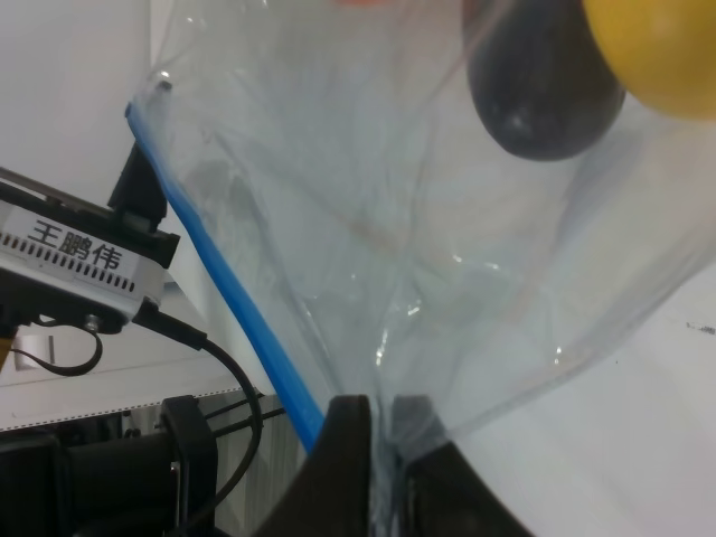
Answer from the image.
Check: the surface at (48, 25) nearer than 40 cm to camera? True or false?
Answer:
False.
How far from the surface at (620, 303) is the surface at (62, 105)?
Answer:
Roughly 76.4 cm in a straight line.
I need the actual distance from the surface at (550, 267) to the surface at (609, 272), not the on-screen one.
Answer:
Straight line: 2.6 cm.
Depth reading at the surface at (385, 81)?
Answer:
About 37.2 cm.
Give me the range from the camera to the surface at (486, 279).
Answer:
Somewhere near 31.3 cm.
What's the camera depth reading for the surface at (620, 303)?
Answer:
I'd estimate 26.2 cm.
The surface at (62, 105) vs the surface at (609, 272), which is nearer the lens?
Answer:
Pretty sure it's the surface at (609, 272).
